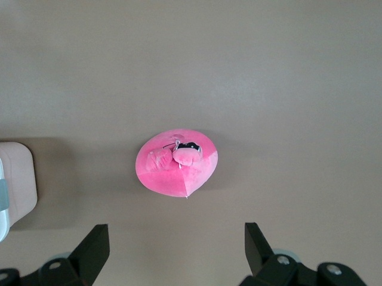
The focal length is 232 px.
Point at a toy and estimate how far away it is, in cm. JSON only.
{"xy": [177, 162], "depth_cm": 44.9}
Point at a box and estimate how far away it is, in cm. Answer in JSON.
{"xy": [17, 178], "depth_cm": 53.3}
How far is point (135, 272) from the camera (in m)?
0.65
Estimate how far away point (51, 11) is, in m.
0.56
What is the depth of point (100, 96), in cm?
59.1
